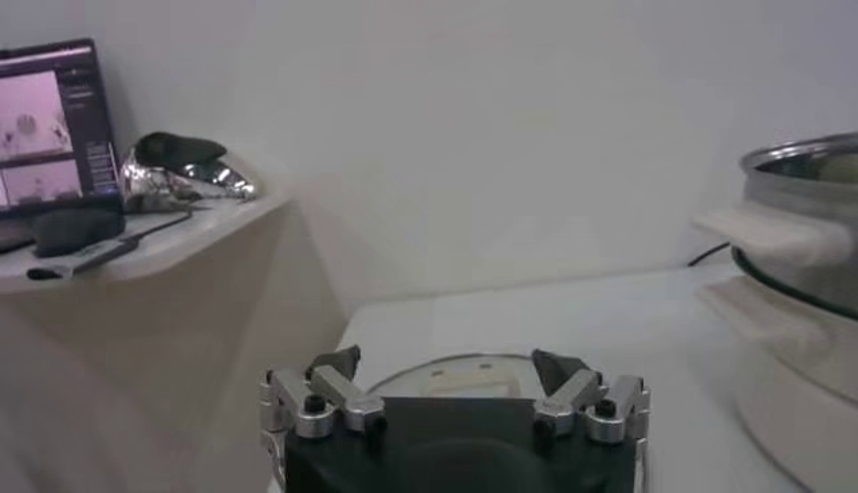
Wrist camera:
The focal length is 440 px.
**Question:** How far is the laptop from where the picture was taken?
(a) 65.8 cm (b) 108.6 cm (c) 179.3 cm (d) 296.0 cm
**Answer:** (a)

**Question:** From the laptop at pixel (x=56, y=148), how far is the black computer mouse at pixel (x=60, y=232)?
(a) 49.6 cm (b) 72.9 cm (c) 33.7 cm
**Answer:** (c)

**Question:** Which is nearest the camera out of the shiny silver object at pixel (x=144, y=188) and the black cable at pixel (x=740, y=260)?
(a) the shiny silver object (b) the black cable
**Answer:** (b)

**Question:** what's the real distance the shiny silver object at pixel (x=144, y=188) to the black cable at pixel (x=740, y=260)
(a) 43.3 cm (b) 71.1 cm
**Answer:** (b)

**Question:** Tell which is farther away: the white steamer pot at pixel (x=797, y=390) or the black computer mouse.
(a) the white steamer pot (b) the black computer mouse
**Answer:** (b)

